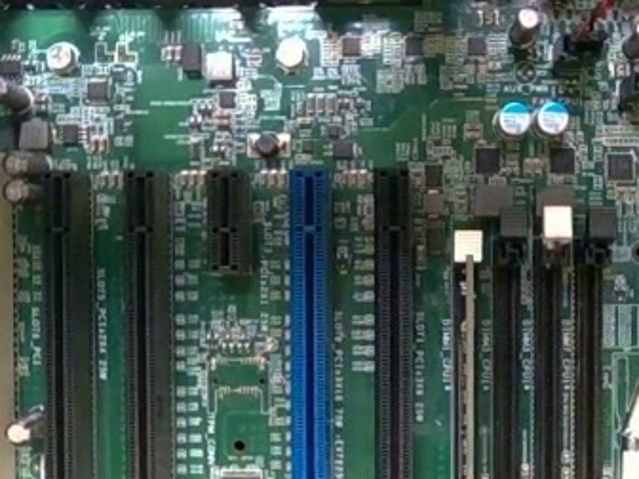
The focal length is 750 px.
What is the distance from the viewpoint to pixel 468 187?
187 mm

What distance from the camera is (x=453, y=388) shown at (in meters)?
0.185

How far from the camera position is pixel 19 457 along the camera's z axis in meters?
0.200

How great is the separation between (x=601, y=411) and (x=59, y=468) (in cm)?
13.6

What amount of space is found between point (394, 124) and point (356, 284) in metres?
0.042

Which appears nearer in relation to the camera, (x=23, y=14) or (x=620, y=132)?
(x=620, y=132)

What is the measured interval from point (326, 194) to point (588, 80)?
7.2 cm

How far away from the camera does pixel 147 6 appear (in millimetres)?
200

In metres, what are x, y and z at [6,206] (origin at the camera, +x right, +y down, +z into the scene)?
(-0.077, -0.008, 0.197)

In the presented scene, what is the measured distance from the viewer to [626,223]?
0.182m

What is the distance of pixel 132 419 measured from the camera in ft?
0.622

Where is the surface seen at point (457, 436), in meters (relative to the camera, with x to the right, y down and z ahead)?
(0.035, 0.050, 0.184)

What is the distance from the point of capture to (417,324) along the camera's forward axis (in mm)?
187

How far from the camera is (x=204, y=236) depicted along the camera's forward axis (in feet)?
0.641

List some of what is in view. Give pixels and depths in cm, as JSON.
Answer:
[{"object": "green motherboard", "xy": [242, 434], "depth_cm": 19.3}]

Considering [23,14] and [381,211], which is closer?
[381,211]
